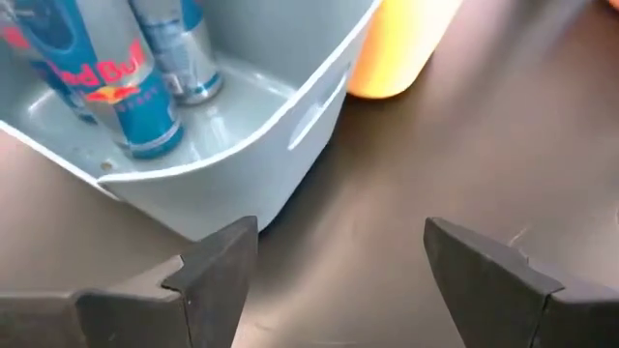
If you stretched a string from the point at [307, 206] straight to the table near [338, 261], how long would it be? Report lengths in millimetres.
about 45 millimetres
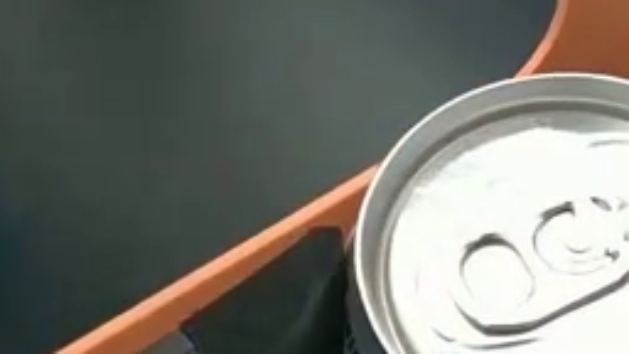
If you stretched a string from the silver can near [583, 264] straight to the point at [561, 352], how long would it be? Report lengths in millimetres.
about 11 millimetres
